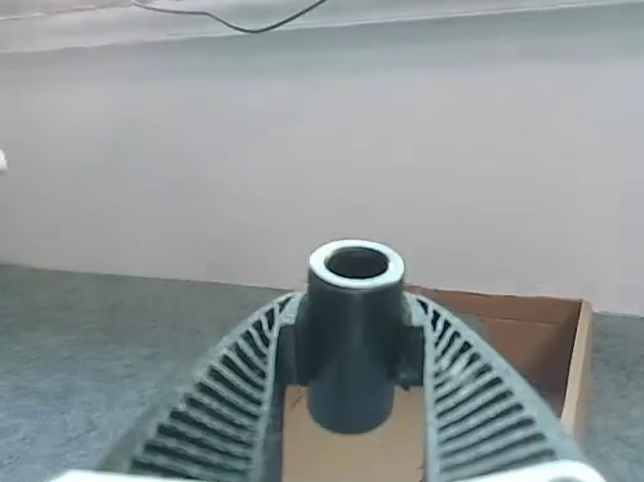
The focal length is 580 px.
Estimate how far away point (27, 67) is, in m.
0.576
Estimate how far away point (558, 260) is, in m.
0.464
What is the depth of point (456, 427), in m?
0.088
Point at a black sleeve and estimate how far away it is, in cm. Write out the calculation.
Position in the image: (352, 329)
Opposite edges: (330, 430), (368, 241)
Apparent size = sqrt((368 - 330)^2 + (430 - 241)^2) = 193 px
Real size: about 3.9 cm
Distance from the camera = focal length * real size / apparent size = 580 * 3.9 / 193 = 11.7 cm
